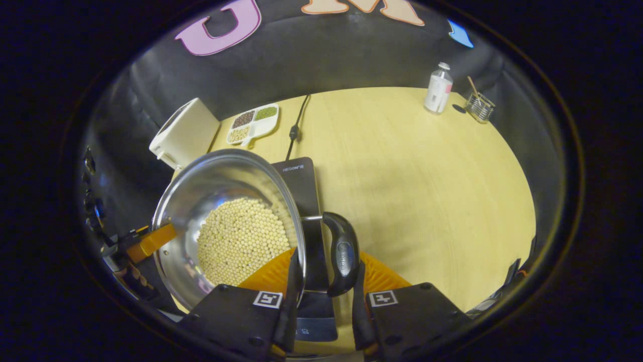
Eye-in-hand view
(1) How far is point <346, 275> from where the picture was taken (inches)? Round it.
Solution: 4 in.
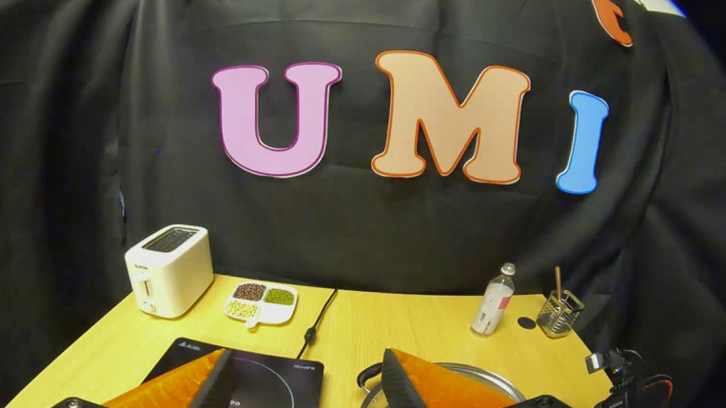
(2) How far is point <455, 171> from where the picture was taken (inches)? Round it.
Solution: 24 in.
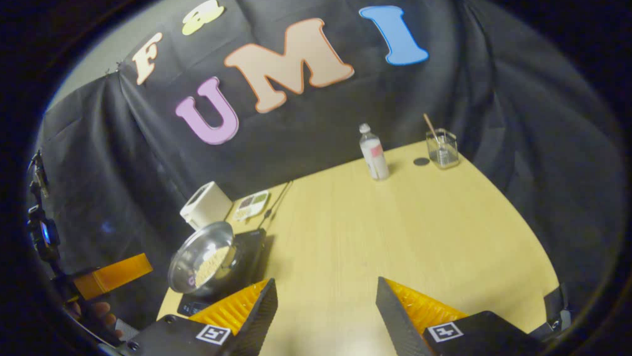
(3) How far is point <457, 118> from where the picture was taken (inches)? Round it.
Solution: 24 in.
